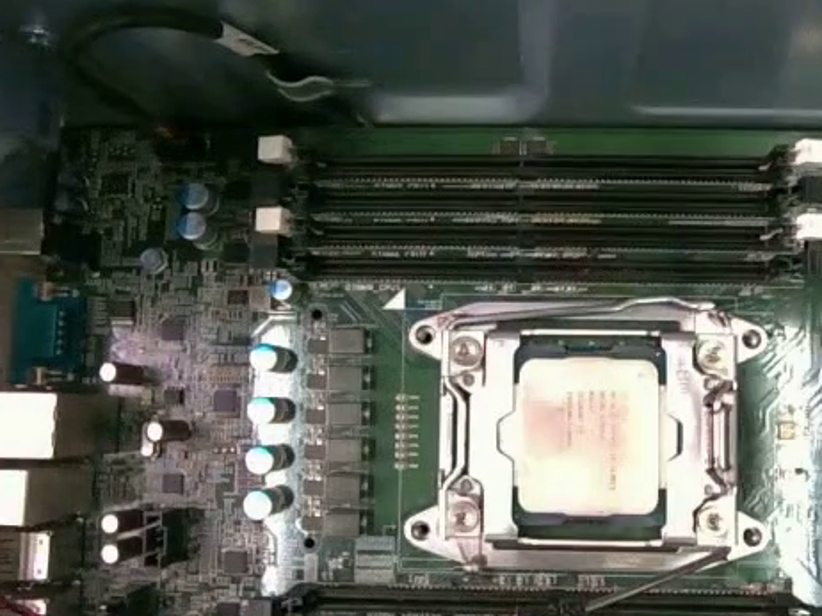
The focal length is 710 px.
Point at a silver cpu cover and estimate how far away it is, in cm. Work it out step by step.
Location: (589, 412)
Edges: (440, 435), (735, 435)
Span in pixels = 735 - 440 = 295 px
True span ≈ 8.2 cm
Distance from the camera = focal length · true span / span in pixels = 710 · 8.2 / 295 = 19.7 cm
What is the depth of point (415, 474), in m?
0.202
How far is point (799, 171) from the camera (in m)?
0.192
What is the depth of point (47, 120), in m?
0.171
